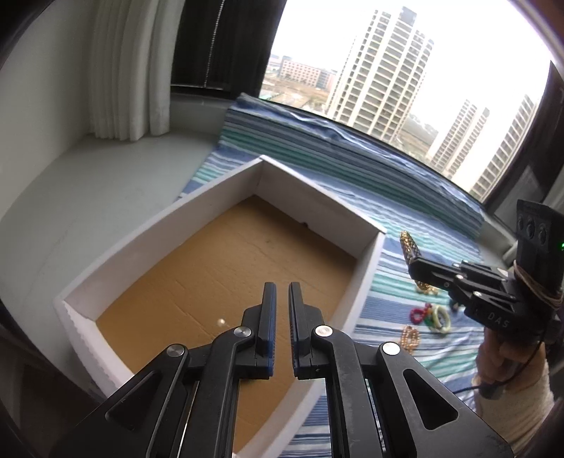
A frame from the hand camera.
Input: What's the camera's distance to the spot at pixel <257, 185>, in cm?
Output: 50.1 cm
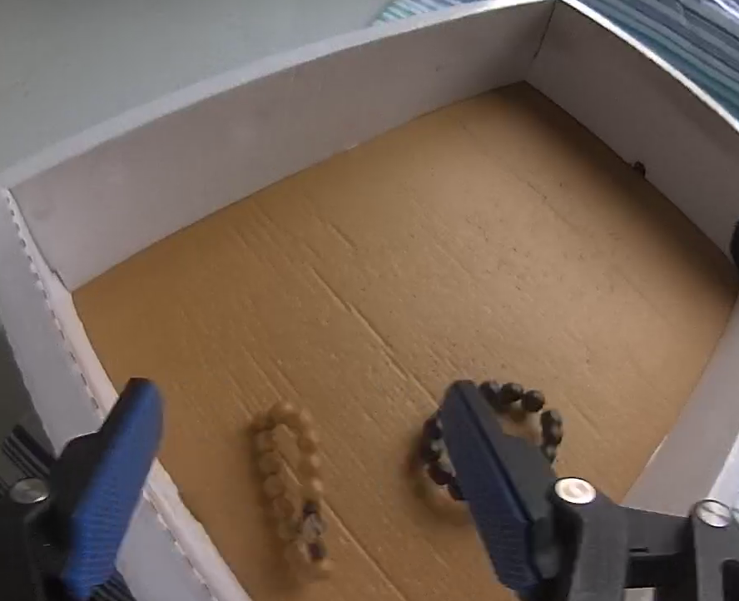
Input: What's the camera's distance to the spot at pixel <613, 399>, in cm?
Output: 28.8 cm
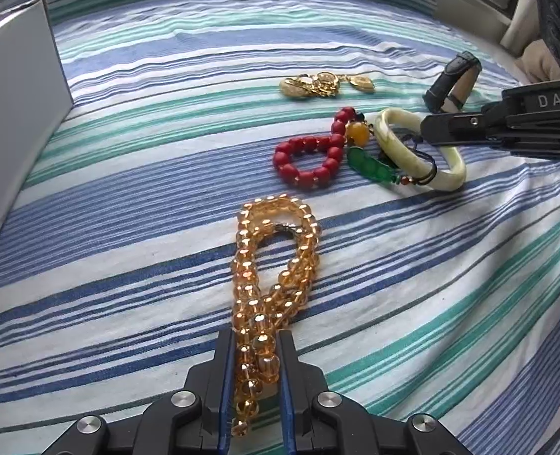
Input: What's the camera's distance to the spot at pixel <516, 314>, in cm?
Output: 15.1 cm
